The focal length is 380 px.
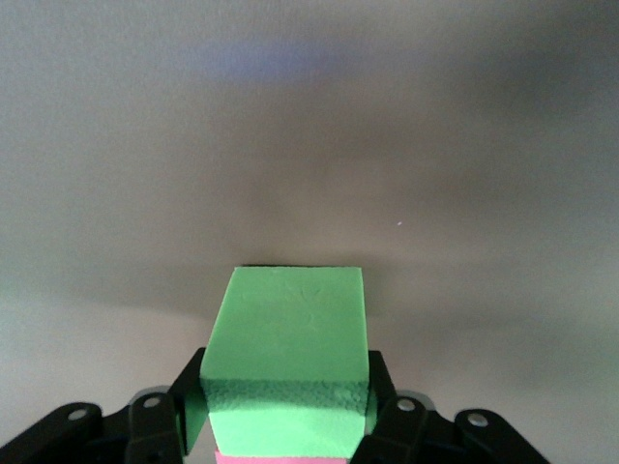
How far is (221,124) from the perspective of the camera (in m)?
0.13

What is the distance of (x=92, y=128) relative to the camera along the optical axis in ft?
0.45

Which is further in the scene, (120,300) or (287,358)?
(120,300)

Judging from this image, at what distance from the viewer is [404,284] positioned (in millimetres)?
172

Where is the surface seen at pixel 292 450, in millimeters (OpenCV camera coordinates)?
(-8, 89, 155)

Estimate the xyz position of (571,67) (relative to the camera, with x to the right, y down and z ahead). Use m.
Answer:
(0.079, -0.052, 0.114)

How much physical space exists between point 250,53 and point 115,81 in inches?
1.90

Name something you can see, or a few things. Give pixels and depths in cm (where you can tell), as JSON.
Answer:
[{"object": "green block", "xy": [287, 333], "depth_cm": 14.2}, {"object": "pink strip", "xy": [281, 462]}]

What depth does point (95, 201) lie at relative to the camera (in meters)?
0.16

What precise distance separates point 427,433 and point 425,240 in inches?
3.04

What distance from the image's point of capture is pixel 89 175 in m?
0.15

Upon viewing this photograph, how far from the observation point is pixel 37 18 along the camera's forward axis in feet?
0.38

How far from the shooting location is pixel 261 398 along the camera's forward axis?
134 millimetres

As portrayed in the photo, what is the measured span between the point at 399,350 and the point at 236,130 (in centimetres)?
14.0

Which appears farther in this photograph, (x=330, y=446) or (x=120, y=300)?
(x=120, y=300)

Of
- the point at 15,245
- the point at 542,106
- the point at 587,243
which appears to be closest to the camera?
the point at 542,106

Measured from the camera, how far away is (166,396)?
11.8cm

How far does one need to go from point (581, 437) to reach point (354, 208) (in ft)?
0.75
